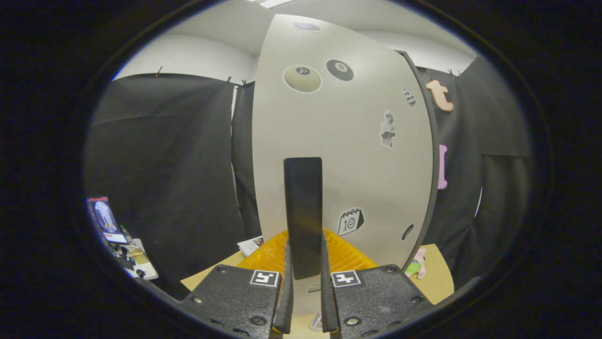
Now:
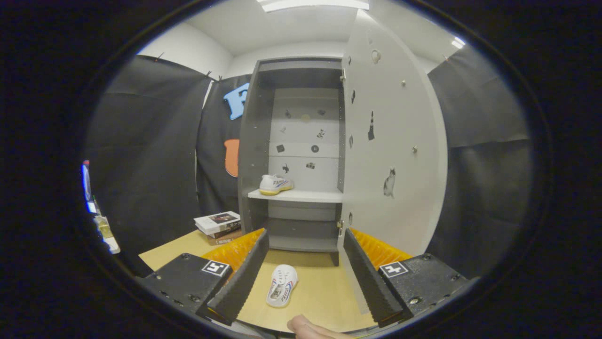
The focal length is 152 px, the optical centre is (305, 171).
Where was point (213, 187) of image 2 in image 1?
[254, 200]
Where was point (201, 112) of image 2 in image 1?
[231, 123]
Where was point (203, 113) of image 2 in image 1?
[233, 124]
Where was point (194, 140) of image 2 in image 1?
[228, 154]
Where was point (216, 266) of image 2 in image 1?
on the gripper
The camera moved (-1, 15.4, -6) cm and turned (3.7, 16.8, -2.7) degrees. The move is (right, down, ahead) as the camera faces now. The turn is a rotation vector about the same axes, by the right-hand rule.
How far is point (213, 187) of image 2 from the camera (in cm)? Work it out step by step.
Match in image 1: (254, 200)
Lens distortion: too large to triangulate
Depth by eye ≈ 95.2 cm
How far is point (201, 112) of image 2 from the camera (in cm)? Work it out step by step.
Match in image 1: (231, 123)
Lens distortion: too large to triangulate
Depth by eye ≈ 92.4 cm
